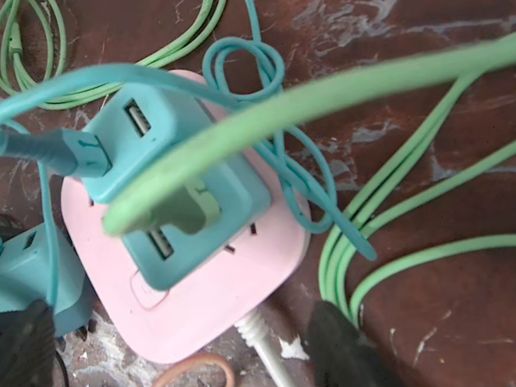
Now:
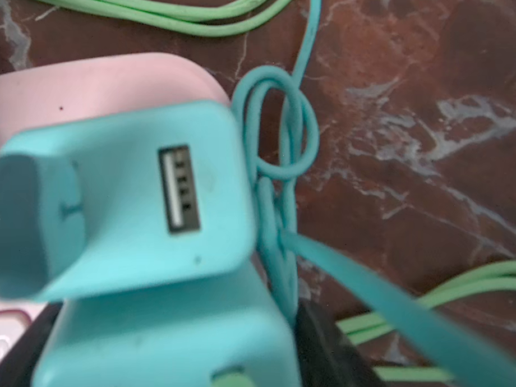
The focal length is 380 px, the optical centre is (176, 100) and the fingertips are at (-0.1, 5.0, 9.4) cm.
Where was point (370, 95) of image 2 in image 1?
[311, 11]
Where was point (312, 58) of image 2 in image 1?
[260, 17]
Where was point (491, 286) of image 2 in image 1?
[483, 71]
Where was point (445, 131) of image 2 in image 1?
out of view
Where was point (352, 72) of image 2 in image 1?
[291, 6]
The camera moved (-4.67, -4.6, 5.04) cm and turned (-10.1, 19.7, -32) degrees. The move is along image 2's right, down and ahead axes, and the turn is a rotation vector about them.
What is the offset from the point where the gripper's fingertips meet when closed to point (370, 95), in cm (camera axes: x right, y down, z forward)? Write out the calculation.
Same point in image 1: (311, 11)
Lens distortion: small
Corrected for the turn = (311, 11) rotated by (10.1, -19.7, 32) degrees = (227, -1)
Disparity in x = 227 - 370 = -143 px
Pixels from centre = 227 - 176 = 51 px
Depth = (focal length * move right - pixels from centre * move ahead) / disparity = (380 * (-4.67) - 51 * 5.04) / (-143) = (-1774.6 - 257.04) / (-143) = -2031.64 / (-143) = 14.2 cm
Right of the camera = (x - centre x) * depth / focal length = (370 - 176) * 14.2 / 380 = 7.2 cm
Down from the camera = (y - centre y) * depth / focal length = (95 - 100) * 14.2 / 380 = -0.2 cm
From the fingertips = (right, down, depth) - fingertips = (7.2, -0.2, 14.2) - (-0.1, 5.0, 9.4) = (7.3, -5.2, 4.8) cm
Between the fingers? no
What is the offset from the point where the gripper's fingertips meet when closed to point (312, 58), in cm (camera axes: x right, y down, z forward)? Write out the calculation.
Same point in image 1: (260, 17)
Lens distortion: small
Corrected for the turn = (260, 17) rotated by (10.1, -19.7, 32) degrees = (185, -26)
Disparity in x = 185 - 312 = -127 px
Pixels from centre = 185 - 176 = 9 px
Depth = (focal length * move right - pixels from centre * move ahead) / disparity = (380 * (-4.67) - 9 * 5.04) / (-127) = (-1774.6 - 45.36) / (-127) = -1819.96 / (-127) = 14.3 cm
Right of the camera = (x - centre x) * depth / focal length = (312 - 176) * 14.3 / 380 = 5.1 cm
Down from the camera = (y - centre y) * depth / focal length = (58 - 100) * 14.3 / 380 = -1.6 cm
From the fingertips = (right, down, depth) - fingertips = (5.1, -1.6, 14.3) - (-0.1, 5.0, 9.4) = (5.2, -6.6, 4.9) cm
Between the fingers? no
